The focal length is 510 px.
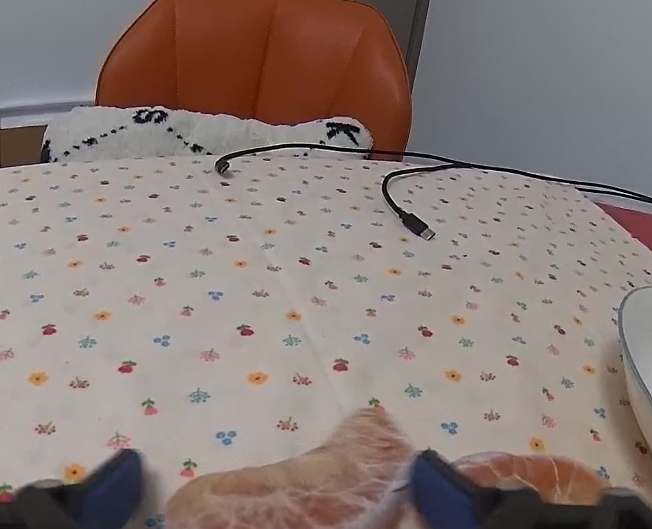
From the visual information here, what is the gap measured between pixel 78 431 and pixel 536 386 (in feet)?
0.65

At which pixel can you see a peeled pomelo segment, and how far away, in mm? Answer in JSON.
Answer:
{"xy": [293, 519], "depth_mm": 120}

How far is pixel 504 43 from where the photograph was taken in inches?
50.32

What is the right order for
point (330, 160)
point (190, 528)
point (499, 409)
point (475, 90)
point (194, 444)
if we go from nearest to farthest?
point (190, 528) < point (194, 444) < point (499, 409) < point (330, 160) < point (475, 90)

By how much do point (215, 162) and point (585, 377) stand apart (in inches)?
12.16

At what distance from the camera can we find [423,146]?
1.69 metres

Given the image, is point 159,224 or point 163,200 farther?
point 163,200

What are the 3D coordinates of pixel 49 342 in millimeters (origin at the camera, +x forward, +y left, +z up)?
(193, 117, -31)

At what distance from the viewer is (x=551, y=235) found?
1.319ft

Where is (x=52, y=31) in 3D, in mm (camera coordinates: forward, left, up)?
(1250, 778, 727)

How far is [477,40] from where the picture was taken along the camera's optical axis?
4.535 feet

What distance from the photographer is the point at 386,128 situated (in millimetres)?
720

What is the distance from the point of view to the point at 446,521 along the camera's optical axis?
114mm

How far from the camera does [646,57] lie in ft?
2.82

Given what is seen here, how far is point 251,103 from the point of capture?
0.80 metres

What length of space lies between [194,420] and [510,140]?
51.69 inches

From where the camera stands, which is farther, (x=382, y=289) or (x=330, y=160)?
(x=330, y=160)

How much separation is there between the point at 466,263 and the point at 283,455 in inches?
7.78

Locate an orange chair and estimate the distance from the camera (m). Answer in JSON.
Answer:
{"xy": [255, 66], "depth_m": 0.778}
